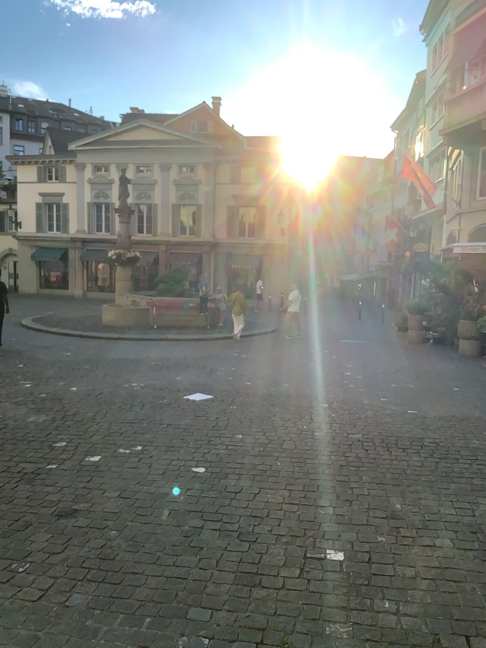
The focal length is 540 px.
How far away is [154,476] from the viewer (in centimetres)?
377

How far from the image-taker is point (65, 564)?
2605mm

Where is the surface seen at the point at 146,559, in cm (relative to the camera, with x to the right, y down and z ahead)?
(-47, 119, 265)

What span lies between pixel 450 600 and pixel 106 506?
195cm

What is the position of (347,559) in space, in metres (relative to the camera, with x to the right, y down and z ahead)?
(0.52, 1.19, 2.67)

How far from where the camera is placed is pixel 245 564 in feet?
8.57

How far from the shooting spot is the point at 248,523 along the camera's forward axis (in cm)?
304

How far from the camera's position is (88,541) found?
2828 millimetres

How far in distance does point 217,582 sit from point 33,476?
1.88 m

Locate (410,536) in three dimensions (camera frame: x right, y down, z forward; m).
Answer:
(0.91, 1.18, 2.93)

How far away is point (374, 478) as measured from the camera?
3768 millimetres

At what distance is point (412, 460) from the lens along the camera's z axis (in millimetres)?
4129

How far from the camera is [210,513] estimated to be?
317 cm

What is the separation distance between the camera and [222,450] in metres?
4.35
